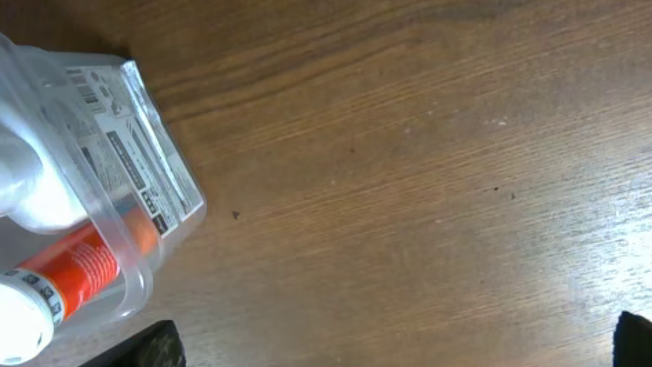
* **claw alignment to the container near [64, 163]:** 128 mm to the left, then 4 mm up
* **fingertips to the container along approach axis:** 93 mm
